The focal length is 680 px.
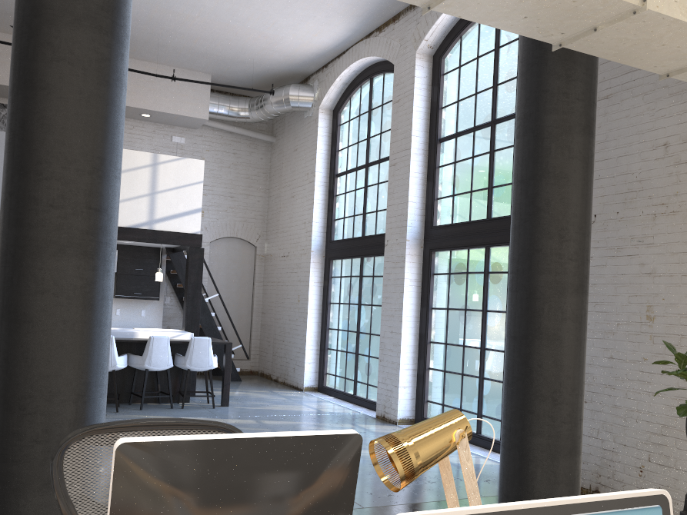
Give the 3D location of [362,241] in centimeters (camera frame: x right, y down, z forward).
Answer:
(29, -23, 1026)

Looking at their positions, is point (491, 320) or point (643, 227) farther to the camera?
point (491, 320)

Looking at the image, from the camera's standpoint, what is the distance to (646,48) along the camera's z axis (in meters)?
3.89

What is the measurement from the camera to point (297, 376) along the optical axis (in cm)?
1146

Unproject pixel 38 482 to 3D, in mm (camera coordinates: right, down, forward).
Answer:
(-1348, 996, 2981)

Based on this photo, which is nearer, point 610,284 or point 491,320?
point 610,284

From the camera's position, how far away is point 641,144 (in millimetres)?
5486

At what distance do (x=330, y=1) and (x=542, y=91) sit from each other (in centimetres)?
528

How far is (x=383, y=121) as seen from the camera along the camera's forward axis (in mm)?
10101

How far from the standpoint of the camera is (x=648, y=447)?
17.0 feet

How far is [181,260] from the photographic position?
11.7 metres

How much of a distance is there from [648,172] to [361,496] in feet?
11.1

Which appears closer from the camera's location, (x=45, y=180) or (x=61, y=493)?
(x=61, y=493)

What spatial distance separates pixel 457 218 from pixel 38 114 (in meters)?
5.83

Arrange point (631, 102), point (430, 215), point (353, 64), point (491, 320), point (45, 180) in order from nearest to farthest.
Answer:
point (45, 180), point (631, 102), point (491, 320), point (430, 215), point (353, 64)

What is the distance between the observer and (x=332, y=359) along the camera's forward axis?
36.1ft

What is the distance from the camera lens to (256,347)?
13.3 m

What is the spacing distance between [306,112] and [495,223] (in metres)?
5.42

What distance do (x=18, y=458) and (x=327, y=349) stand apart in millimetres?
8308

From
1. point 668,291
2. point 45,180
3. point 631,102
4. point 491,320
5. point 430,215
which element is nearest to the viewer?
point 45,180

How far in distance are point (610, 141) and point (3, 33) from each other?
9.40 meters

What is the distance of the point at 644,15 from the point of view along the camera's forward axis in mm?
3494

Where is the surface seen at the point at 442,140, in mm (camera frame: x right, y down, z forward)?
(1243, -1467, 8608)
